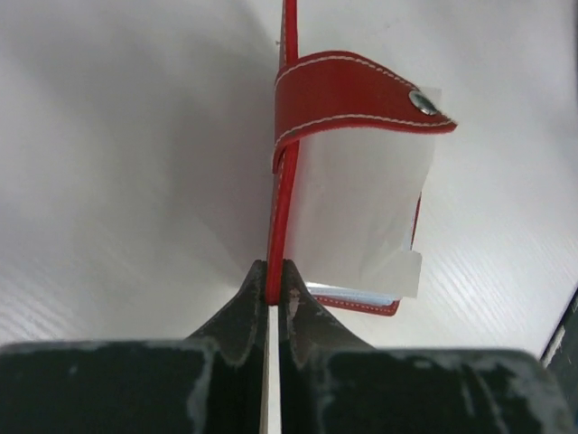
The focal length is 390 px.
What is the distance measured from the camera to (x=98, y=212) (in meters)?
0.148

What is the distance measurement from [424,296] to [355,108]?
0.510 ft

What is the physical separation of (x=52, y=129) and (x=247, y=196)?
8.0 centimetres

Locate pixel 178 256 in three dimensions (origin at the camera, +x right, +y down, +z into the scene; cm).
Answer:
(-4.6, 1.6, 16.1)

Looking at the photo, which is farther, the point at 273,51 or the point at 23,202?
the point at 273,51

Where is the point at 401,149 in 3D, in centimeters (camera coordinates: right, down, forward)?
(4.7, -2.8, 16.5)

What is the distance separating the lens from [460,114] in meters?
0.235

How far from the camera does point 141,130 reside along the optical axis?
155 mm

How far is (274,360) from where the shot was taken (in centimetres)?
7.3

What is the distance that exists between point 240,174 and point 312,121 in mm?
80

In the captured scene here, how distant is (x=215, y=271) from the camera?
16.8cm

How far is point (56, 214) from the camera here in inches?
5.57

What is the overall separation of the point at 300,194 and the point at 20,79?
0.111 metres

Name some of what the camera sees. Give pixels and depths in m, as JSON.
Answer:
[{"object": "pale glossy panel", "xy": [351, 200], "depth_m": 0.163}]

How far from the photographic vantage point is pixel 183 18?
0.162 metres

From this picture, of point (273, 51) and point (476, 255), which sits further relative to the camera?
point (476, 255)

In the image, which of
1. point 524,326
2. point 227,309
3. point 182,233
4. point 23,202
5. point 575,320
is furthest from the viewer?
point 575,320

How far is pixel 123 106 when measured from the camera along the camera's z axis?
152 mm
